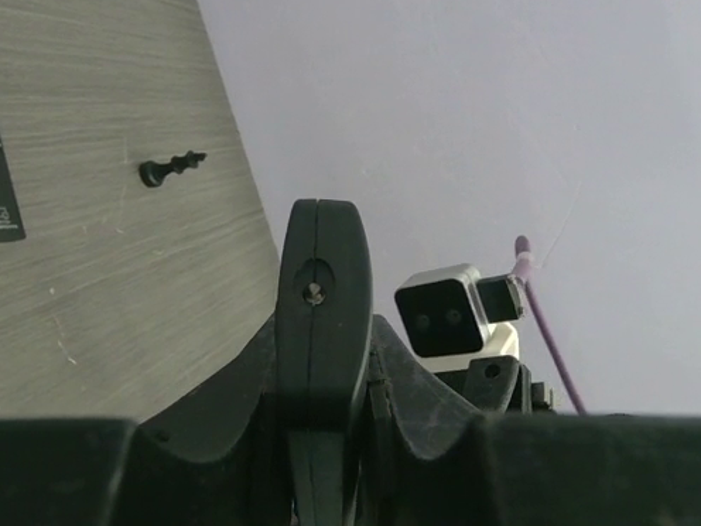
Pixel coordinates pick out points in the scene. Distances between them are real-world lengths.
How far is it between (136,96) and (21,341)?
281mm

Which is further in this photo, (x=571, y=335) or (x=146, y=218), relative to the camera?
(x=571, y=335)

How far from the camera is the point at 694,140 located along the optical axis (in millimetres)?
666

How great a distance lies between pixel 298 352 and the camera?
0.088 meters

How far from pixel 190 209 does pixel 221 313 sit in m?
0.110

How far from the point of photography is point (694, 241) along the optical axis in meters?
0.688

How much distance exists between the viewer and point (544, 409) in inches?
10.93

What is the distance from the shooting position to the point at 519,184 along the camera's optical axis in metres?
0.720

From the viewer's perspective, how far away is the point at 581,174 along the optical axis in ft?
2.301

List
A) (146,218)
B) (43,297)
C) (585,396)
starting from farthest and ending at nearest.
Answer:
(585,396)
(146,218)
(43,297)

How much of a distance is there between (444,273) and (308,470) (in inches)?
9.26

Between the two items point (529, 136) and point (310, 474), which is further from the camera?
point (529, 136)

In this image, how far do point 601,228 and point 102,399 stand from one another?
1.832 feet

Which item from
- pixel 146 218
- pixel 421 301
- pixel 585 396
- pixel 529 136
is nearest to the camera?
pixel 421 301

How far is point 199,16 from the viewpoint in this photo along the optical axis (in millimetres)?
742

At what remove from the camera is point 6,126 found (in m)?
0.424

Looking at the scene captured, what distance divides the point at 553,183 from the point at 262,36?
0.395m

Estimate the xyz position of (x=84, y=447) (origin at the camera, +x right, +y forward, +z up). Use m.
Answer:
(-0.015, 0.033, -0.010)

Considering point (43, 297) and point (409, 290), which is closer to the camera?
point (409, 290)

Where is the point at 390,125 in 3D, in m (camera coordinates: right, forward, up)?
(0.048, 0.737, 0.167)

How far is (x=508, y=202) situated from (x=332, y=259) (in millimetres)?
665

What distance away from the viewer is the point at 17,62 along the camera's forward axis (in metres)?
0.446

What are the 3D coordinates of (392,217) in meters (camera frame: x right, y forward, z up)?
(0.051, 0.761, 0.058)
